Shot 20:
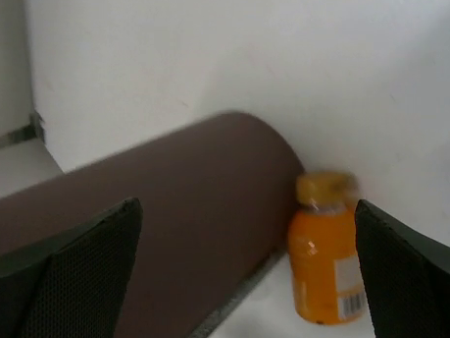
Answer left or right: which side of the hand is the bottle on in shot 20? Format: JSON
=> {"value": "right"}
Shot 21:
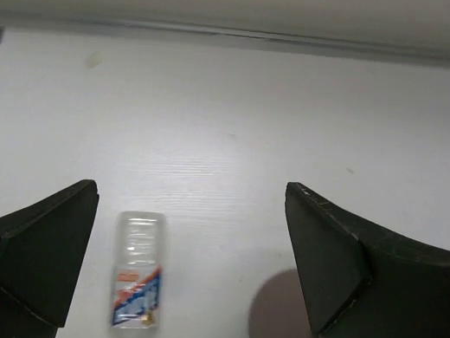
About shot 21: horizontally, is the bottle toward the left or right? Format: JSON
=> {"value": "left"}
